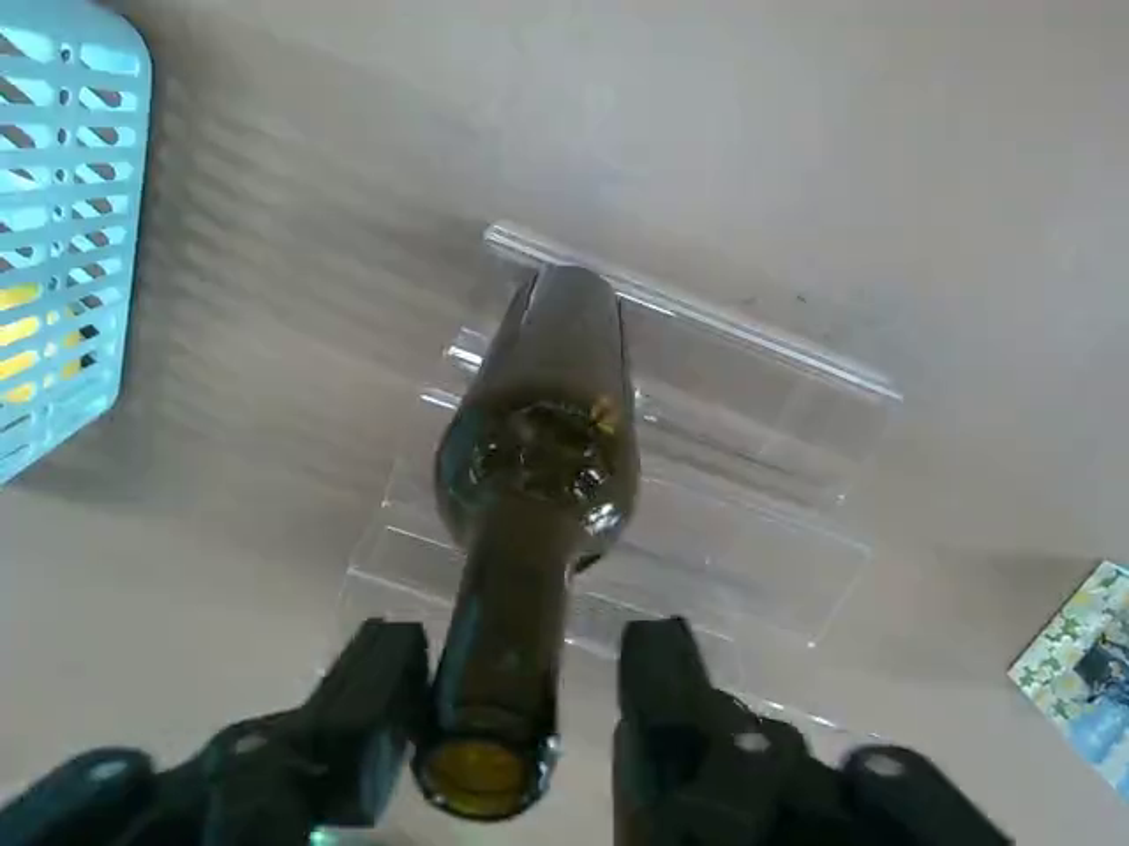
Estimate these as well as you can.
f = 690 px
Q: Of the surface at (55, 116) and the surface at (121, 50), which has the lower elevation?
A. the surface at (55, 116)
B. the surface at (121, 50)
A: B
